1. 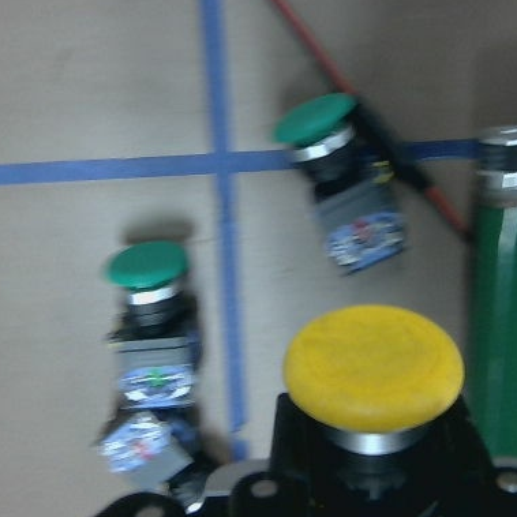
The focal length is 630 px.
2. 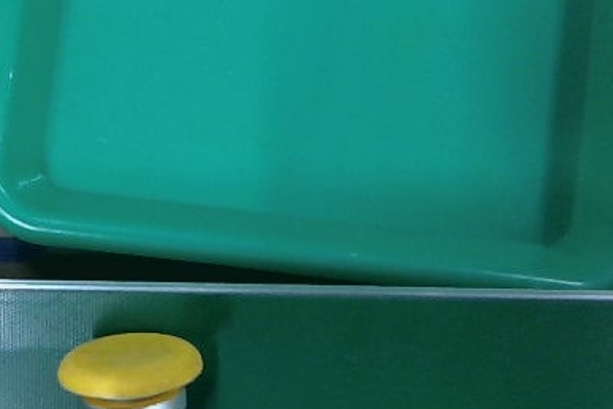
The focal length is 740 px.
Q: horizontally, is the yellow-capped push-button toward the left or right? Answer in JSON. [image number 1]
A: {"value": "right"}
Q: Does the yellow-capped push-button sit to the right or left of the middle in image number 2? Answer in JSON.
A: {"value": "left"}
